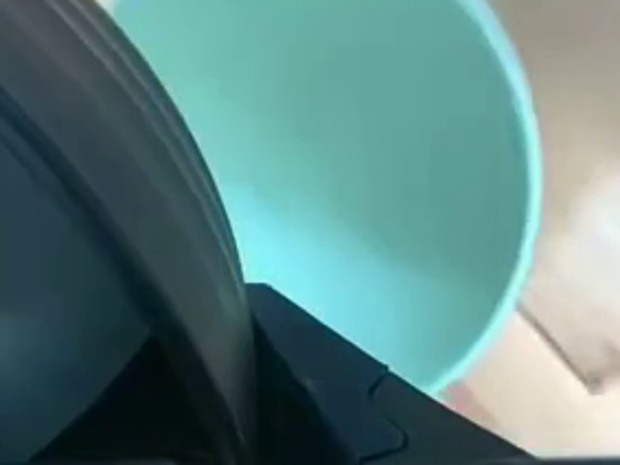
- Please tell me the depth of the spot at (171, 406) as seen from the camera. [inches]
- 2.6 in
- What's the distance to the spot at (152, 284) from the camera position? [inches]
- 2.5 in
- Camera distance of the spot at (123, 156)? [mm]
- 69 mm
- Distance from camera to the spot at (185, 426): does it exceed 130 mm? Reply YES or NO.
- NO
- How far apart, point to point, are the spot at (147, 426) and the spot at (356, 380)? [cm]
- 2.4 cm
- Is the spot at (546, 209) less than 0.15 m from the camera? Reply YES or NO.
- NO
